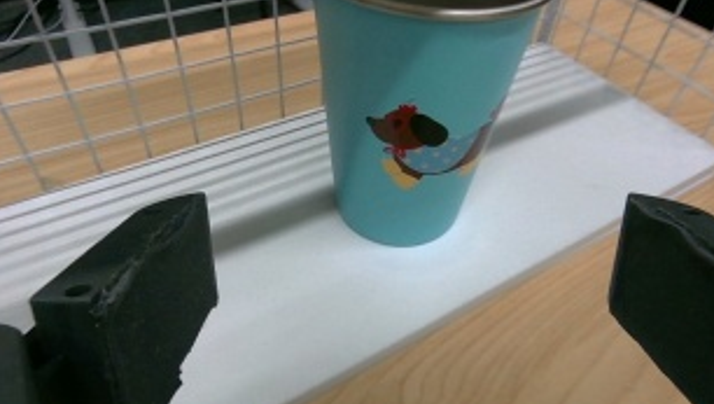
- How far from the camera would you say the teal cup at pixel (421, 94) is in cm?
- Maybe 16.7 cm.
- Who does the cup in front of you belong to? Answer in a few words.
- Can't tell from the photo.
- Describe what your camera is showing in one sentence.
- A teal cup with a cartoon dog on it stands on a white board on a wooden surface, with a wire grid behind it and my dark gripper fingers on either side.
- At what distance from the camera does pixel (26, 120) appear in cm?
- I'd estimate 31.9 cm.
- Pixel (477, 279) is how far from the camera in cm?
- 22.4 cm from the camera.
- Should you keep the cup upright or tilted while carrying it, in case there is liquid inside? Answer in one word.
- Upright
- Range to pixel (215, 187) in cm?
- Close to 26.5 cm.
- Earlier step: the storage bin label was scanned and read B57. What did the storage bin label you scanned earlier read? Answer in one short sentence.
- The bin label read B57.
